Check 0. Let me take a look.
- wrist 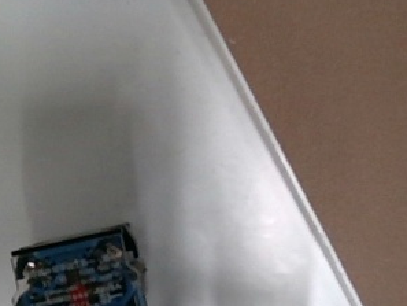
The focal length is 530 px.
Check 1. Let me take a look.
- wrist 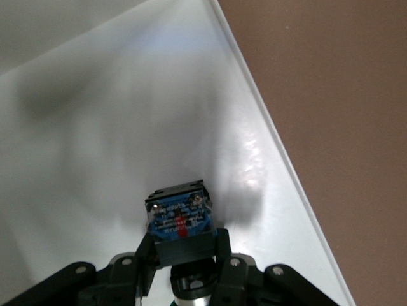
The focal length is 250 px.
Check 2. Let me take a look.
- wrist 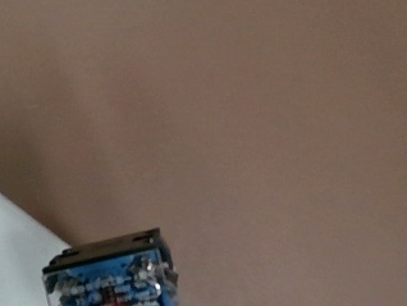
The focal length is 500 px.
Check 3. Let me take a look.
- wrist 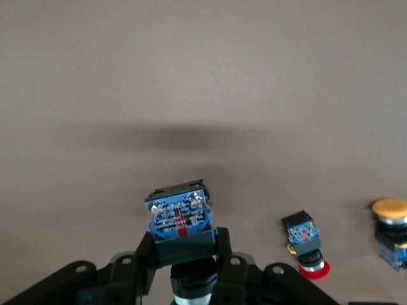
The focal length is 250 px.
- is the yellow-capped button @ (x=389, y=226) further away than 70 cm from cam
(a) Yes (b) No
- b
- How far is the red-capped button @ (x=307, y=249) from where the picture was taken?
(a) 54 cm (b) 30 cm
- b
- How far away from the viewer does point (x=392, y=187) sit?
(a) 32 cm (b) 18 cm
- a
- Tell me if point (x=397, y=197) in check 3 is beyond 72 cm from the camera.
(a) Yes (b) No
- b
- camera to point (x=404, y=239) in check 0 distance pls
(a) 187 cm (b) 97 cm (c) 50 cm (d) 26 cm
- d
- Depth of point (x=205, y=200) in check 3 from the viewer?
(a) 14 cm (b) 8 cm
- a
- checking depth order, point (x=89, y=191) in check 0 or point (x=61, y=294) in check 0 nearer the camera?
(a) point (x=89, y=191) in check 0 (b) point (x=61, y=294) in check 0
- b
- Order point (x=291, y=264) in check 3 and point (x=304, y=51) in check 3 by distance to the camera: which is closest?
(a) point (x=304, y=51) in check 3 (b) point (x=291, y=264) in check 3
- a
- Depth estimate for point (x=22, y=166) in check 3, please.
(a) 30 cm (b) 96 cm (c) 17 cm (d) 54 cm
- a
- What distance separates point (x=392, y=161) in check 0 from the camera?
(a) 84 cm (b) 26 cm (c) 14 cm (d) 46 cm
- b
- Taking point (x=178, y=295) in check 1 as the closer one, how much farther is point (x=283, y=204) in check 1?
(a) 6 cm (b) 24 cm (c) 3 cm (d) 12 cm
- c
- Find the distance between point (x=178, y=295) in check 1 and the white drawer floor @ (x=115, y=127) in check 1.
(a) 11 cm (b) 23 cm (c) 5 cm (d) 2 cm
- a
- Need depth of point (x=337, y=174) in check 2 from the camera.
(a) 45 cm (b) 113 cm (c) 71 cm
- a
